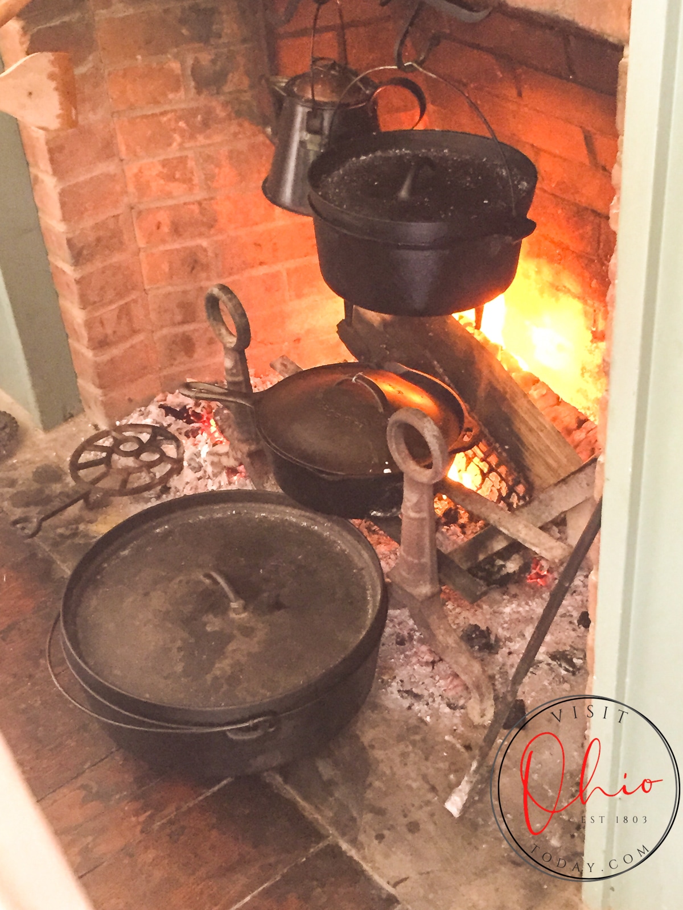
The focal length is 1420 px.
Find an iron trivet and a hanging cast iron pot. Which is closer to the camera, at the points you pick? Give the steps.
Iron trivet: at (116, 467), depth ≈ 228.3 cm
Hanging cast iron pot: at (420, 219), depth ≈ 168.8 cm
Compare the depths: 168.8 < 228.3
Closer to the camera: hanging cast iron pot
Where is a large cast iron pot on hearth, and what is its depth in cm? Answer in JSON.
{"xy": [223, 632], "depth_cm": 174.7}
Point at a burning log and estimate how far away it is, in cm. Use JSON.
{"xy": [470, 383], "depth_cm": 204.2}
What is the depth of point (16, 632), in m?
1.992
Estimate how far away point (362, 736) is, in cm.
180.6
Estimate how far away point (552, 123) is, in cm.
199.6
